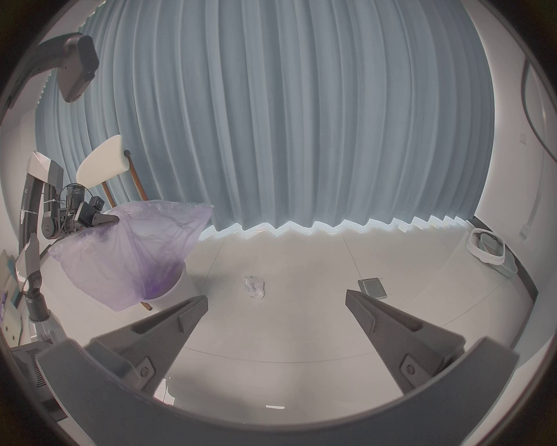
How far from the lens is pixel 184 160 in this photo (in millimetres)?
825

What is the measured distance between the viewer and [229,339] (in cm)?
47.2

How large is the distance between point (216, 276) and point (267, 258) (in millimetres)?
301

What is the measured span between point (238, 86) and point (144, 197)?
0.794 meters

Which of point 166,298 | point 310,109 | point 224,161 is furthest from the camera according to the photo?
point 224,161

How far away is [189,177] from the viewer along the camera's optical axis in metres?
0.890

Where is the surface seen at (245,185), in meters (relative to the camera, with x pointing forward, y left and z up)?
(0.897, 0.207, 0.239)

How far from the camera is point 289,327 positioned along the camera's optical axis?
1.684 feet

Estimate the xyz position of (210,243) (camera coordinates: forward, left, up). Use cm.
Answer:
(100.8, 48.9, -13.5)

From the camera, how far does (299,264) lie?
79.7 cm

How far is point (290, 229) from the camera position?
109.3 cm

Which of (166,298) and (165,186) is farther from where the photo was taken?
(165,186)

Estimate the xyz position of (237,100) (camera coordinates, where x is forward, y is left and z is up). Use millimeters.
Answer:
(627, 218, 637)

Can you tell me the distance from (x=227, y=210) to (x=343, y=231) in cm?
84.2

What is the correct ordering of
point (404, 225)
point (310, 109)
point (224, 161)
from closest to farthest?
point (310, 109) < point (224, 161) < point (404, 225)

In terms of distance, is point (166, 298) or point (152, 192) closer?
point (166, 298)

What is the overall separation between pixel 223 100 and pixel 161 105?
40.8 cm

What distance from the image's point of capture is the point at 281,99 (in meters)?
0.642

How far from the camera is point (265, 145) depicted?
0.756 metres

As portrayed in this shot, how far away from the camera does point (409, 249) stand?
0.800m

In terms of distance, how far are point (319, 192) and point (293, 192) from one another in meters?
0.165

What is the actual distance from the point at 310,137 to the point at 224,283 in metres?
0.876
